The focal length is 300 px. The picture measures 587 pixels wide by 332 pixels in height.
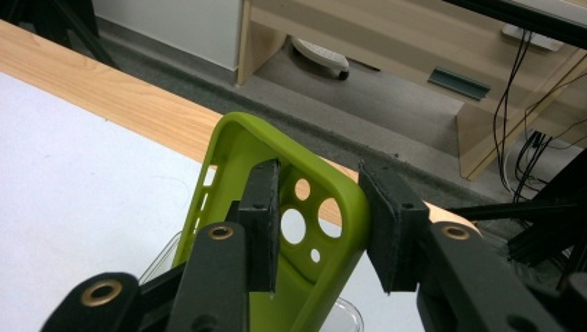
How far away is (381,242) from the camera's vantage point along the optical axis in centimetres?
8.3

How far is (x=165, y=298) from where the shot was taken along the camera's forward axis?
64 millimetres

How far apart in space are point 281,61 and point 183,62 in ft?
1.87

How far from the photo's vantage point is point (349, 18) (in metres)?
1.14

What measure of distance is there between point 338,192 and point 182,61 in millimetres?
1632

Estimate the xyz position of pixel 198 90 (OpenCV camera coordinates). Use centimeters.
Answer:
(-45.0, -35.9, 143.7)

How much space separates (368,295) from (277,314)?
124mm

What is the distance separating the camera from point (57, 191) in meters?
0.23

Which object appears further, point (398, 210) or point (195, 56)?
point (195, 56)

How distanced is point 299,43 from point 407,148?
83.6 cm

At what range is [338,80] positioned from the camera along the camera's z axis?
1.78 m

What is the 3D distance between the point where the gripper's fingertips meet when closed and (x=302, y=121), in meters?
1.35

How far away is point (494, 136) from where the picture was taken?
1198 millimetres

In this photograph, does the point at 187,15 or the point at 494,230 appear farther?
the point at 187,15

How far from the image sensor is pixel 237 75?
1.47 meters

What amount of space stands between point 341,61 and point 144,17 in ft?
3.36

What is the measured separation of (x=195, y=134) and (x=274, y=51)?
1608mm

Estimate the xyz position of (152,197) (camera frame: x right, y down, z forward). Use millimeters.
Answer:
(-113, 26, 243)

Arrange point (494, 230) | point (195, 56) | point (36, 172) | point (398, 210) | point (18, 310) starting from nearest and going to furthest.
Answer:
point (398, 210), point (18, 310), point (36, 172), point (494, 230), point (195, 56)

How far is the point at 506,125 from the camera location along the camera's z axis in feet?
3.83

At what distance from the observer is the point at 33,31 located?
1.32 meters

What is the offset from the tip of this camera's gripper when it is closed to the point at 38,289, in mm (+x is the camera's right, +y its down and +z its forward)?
(-164, 69, 69)

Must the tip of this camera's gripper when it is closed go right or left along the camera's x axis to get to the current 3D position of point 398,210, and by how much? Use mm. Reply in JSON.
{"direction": "right", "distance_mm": 17}

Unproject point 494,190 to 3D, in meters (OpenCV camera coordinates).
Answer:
(0.944, 0.115, 1.394)

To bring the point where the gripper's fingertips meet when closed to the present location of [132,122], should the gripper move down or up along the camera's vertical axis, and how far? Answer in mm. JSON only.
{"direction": "up", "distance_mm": 54}

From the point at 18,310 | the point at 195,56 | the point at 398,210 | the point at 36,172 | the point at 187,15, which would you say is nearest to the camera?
the point at 398,210

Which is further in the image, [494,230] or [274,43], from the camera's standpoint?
[274,43]
